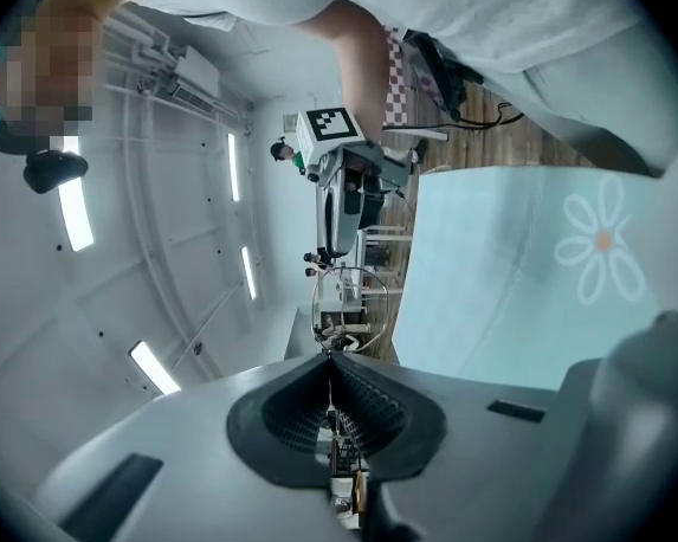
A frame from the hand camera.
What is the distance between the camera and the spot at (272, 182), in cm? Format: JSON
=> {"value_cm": 422.4}
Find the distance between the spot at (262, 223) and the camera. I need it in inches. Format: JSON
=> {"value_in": 182.2}
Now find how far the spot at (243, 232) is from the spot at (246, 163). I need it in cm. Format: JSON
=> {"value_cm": 186.3}
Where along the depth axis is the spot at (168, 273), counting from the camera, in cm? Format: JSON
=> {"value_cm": 211.3}
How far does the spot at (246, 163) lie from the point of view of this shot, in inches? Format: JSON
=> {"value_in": 154.3}
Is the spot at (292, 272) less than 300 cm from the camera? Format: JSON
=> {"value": false}
